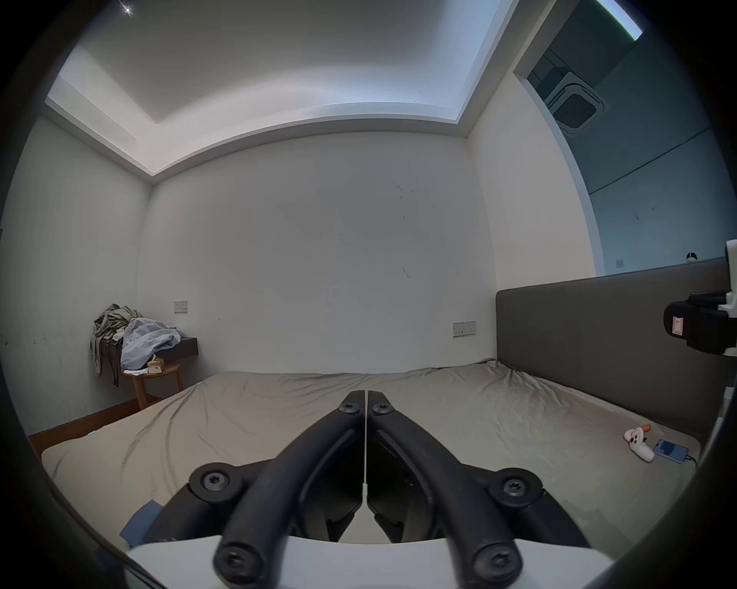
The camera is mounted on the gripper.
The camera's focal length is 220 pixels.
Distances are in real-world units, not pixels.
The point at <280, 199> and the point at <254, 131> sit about 0.7 m from each other.
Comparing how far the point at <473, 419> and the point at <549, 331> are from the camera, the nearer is the point at <473, 419>.
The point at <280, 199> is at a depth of 1.4 m.
